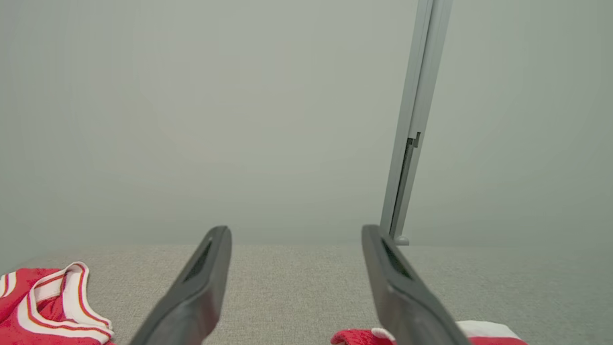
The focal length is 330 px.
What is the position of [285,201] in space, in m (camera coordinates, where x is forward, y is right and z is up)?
(0.742, -0.047, -0.064)

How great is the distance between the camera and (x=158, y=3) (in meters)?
0.594

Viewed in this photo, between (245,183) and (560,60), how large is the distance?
723mm

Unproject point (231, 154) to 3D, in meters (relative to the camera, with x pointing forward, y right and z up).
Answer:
(0.696, -0.157, 0.037)

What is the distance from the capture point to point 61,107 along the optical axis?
62.2cm

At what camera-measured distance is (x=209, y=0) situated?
0.605 m

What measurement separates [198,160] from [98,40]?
27.7 cm

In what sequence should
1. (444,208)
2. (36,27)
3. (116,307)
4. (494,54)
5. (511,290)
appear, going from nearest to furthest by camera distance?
(116,307) → (511,290) → (36,27) → (494,54) → (444,208)

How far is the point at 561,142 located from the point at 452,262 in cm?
54.1

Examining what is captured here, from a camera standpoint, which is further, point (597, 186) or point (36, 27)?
point (597, 186)

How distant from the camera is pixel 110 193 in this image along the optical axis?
2.252ft

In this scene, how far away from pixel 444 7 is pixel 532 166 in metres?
0.424

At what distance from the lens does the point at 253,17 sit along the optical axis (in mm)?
623

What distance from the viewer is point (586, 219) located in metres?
0.851

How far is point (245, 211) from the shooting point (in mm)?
738

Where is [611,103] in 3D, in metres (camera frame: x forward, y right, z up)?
(0.751, 0.697, 0.158)

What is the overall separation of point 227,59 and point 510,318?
596mm

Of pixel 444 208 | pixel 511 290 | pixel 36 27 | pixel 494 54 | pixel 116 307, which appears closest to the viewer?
pixel 116 307

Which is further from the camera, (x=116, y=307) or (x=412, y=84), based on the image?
(x=412, y=84)

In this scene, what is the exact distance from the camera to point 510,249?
523 mm

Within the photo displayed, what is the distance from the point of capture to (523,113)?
2.444 ft

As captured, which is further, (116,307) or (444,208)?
(444,208)

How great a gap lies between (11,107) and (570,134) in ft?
3.853
